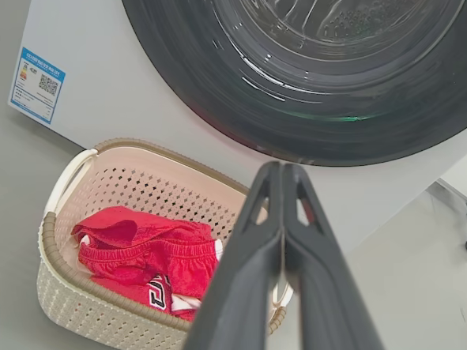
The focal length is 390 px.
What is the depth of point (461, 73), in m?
0.42
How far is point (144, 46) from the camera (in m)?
0.47
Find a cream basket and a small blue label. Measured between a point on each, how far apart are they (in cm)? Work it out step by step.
Cream basket: at (128, 174), depth ≈ 51.1 cm
Small blue label: at (40, 77), depth ≈ 52.7 cm
Gap across the image ≈ 18.8 cm
Depth gap = 52.7 - 51.1 = 1.6 cm
Total distance = √(gap across the image² + depth gap²) = √(18.8² + 1.6²) = 18.9 cm
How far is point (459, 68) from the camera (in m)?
0.42
